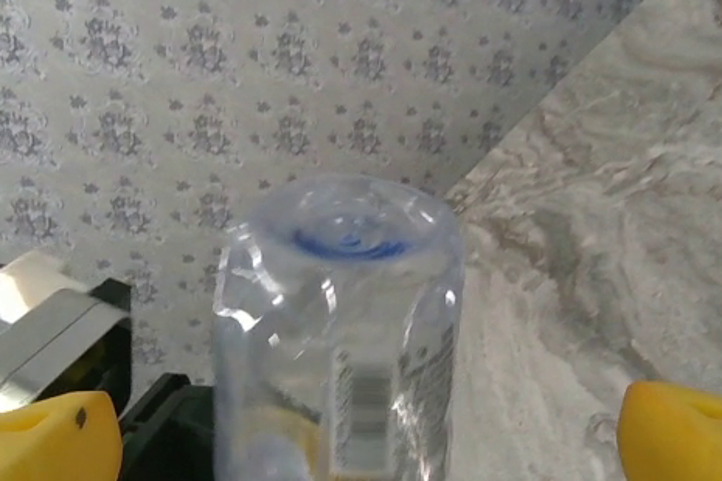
fingertip-to-white label distance (cm) = 2
TCP correction for the blue-capped bottle (cm; use signs: + is right and up) = +0, +1
